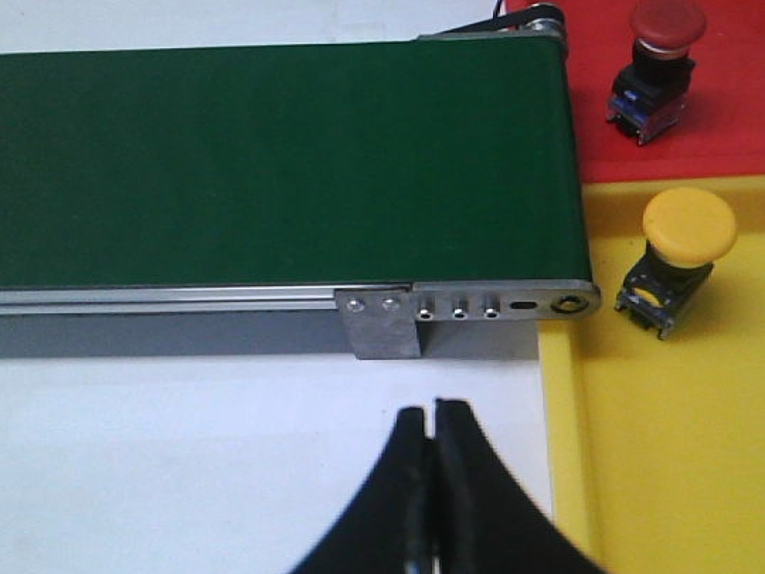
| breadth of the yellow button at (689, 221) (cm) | 3.7 |
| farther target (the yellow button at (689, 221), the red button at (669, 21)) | red button |
